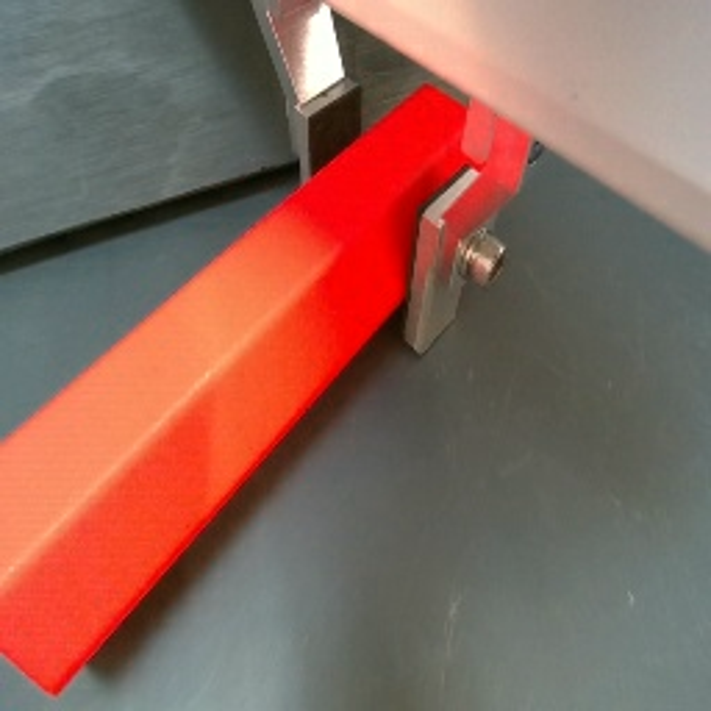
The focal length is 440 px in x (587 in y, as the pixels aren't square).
**By what amount is the point at <348, 148> deeper than the point at <431, 43>, in mm? Answer in JSON.**
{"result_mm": 56}

**How far away does the point at <40, 334> sit from the point where this was shot, in mm? Answer in JSON.**
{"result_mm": 145}

**Find the depth of the point at <687, 281>. Measure in mm. Answer in JSON.**
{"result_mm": 151}

**From where this photo was taken, how far away is the point at <392, 495>, in mm? Answer in JSON.**
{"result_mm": 119}

**dist the point at <431, 43> to the point at <40, 334>, in mm? Answer in JSON.**
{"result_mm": 143}

